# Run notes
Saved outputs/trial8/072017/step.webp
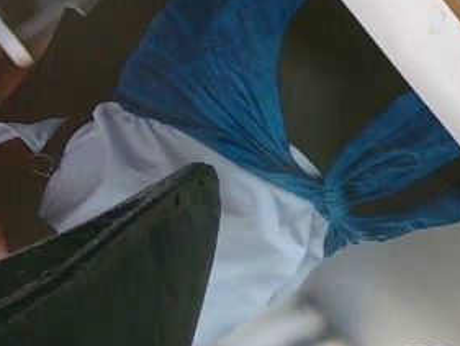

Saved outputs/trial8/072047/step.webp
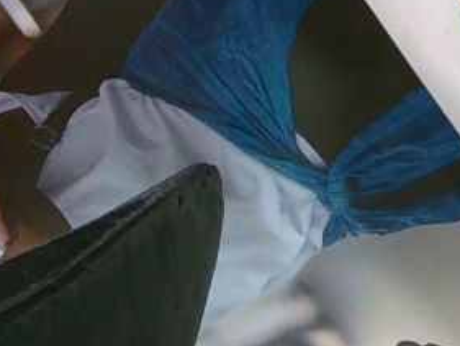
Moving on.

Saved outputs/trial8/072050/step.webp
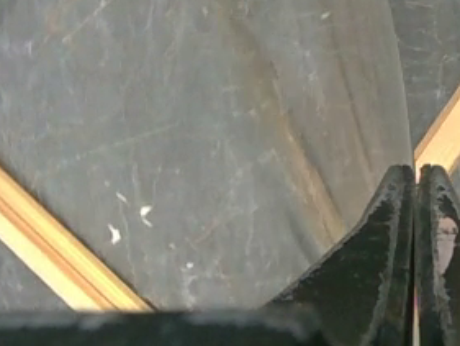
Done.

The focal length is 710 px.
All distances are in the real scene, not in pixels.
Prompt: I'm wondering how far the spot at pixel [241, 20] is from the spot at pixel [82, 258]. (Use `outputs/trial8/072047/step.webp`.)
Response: Straight-line distance, the spot at pixel [82, 258] to the spot at pixel [241, 20]: 0.064 m.

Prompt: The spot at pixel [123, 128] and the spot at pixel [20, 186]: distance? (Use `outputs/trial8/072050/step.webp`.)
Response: Measured in 3D, the distance from the spot at pixel [123, 128] to the spot at pixel [20, 186] is 0.079 m.

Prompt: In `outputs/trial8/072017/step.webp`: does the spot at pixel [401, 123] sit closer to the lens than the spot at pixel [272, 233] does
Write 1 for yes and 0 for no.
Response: 1

